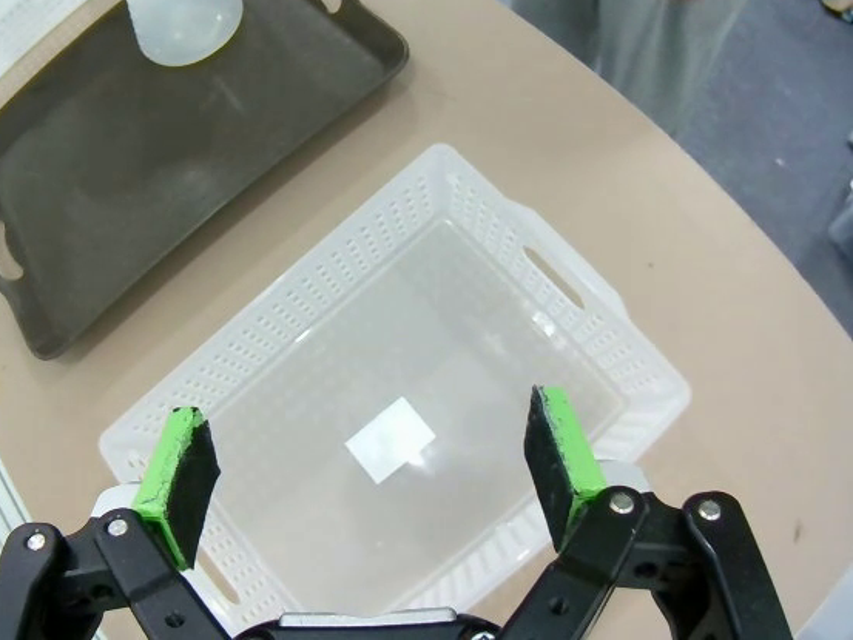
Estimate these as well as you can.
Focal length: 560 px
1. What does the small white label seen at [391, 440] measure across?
5.1 centimetres.
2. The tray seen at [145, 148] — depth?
45.8 centimetres.
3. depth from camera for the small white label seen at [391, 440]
36.3 centimetres.
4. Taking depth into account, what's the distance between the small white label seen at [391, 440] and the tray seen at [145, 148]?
32.1 centimetres.
